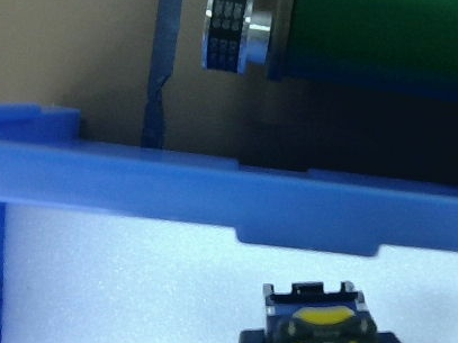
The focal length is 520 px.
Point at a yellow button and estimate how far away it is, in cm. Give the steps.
Location: (332, 314)
Edge pixels: (294, 315), (352, 315)
Apparent size = 352 - 294 = 58 px
Real size ≈ 1.5 cm
Distance from the camera = focal length · real size / apparent size = 520 · 1.5 / 58 = 13.4 cm
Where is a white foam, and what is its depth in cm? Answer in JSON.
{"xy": [127, 310], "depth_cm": 22.4}
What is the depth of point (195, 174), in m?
0.103
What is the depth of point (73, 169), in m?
0.101
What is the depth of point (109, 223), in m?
0.219
